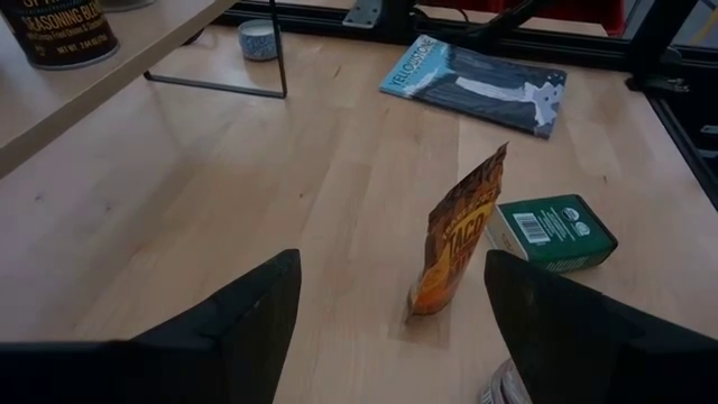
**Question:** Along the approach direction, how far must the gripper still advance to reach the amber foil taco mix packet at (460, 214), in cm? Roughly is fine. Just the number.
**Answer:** 9

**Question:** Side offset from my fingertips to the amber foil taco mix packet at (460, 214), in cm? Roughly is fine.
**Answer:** 4 to the right

